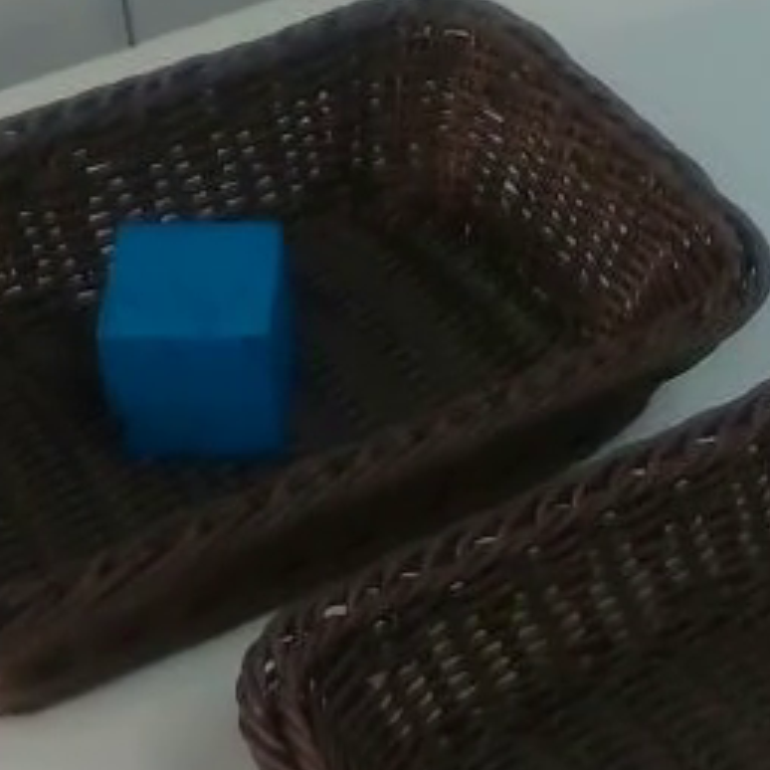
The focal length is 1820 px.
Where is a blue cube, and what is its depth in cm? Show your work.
Location: (195, 305)
Opposite edges: (196, 225), (196, 458)
Span in the image = 458 - 225 = 233 px
Physical span ≈ 6.9 cm
Distance = focal length * physical span / span in the image = 1820 * 6.9 / 233 = 53.9 cm
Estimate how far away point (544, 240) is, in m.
0.60
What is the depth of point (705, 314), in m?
0.52
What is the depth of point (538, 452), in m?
0.52
